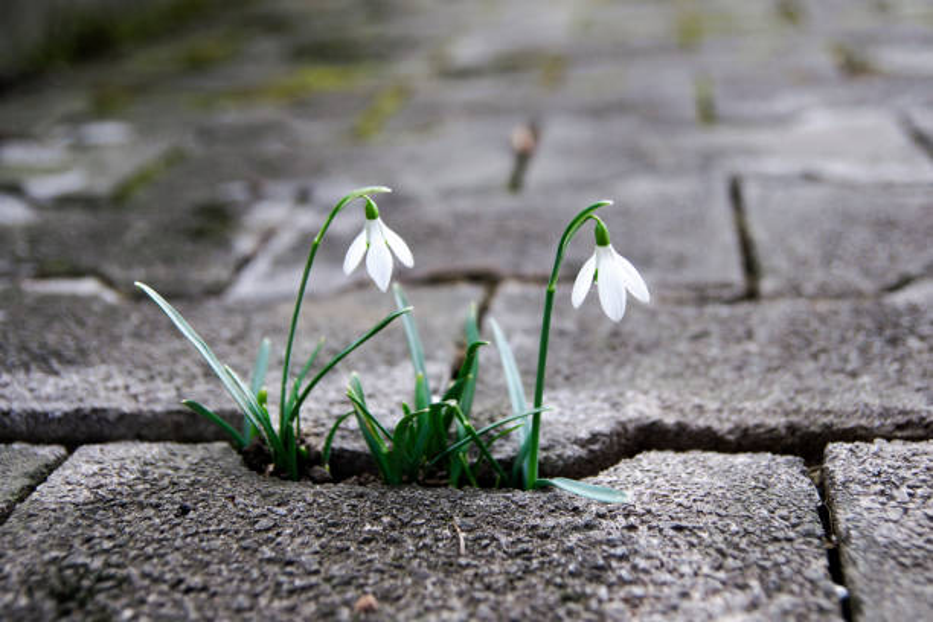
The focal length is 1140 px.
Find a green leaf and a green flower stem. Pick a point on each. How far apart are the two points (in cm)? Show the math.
Green leaf: at (206, 355), depth ≈ 35.8 cm
Green flower stem: at (543, 345), depth ≈ 33.9 cm
Gap across the image ≈ 10.4 cm
Depth gap = 35.8 - 33.9 = 1.9 cm
Distance = sqrt(gap across the image^2 + depth gap^2) = sqrt(10.4^2 + 1.9^2) = 10.6 cm
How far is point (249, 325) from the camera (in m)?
0.48
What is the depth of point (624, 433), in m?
0.39
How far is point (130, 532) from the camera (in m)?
0.34
